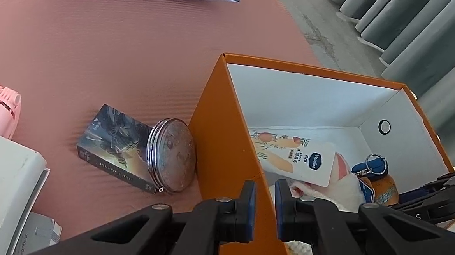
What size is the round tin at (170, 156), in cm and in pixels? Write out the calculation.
Real span: about 6.6 cm
Opposite edges: (170, 118), (170, 192)
Span in the image = 192 - 118 = 74 px
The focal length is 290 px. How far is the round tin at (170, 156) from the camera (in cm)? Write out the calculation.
Distance = focal length * real span / span in the image = 290 * 6.6 / 74 = 25.9 cm
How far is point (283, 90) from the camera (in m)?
0.311
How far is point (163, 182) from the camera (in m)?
0.234
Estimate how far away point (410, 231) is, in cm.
7.9
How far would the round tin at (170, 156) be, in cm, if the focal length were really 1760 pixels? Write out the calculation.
Distance = focal length * real span / span in the image = 1760 * 6.6 / 74 = 157.0 cm
